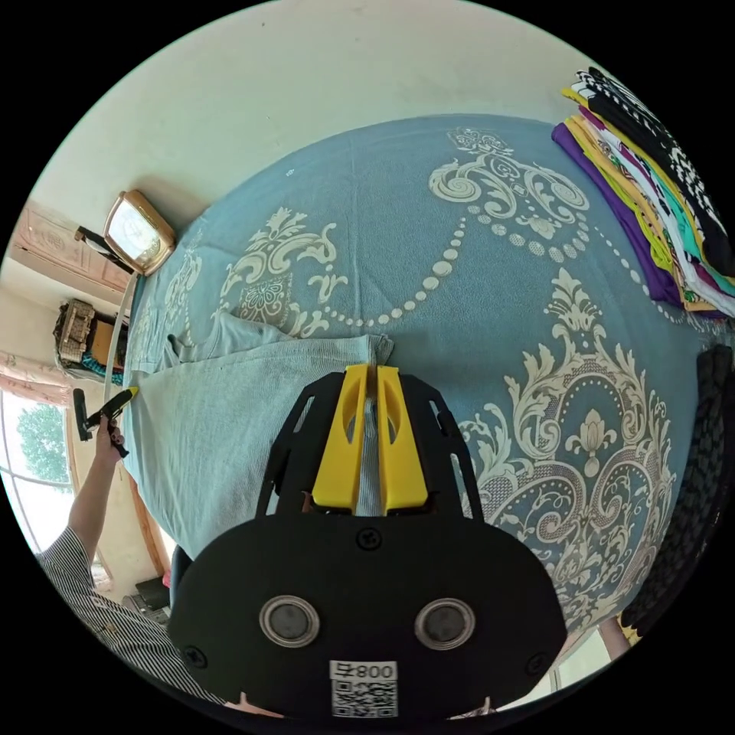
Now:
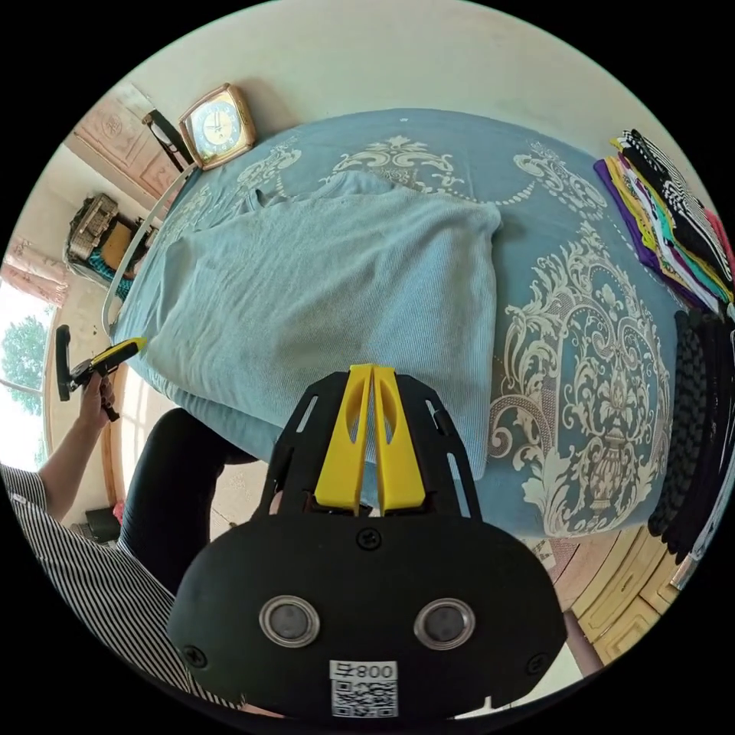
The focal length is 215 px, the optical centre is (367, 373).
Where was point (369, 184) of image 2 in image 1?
[240, 334]
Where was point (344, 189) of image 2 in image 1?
[223, 343]
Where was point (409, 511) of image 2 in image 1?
on the gripper
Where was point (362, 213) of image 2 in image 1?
[239, 388]
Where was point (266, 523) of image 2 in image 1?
on the gripper
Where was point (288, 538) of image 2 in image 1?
on the gripper
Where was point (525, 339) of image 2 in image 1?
hidden
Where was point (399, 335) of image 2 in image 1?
hidden
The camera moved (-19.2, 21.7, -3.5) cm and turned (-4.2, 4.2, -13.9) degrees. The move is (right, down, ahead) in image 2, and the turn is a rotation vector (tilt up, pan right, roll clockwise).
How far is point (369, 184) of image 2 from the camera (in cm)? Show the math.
Match in image 1: (240, 334)
Lens distortion: too large to triangulate
Depth by eye ~ 29.9 cm
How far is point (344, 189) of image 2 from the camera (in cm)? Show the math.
Match in image 1: (223, 343)
Lens distortion: too large to triangulate
Depth by eye ~ 31.6 cm
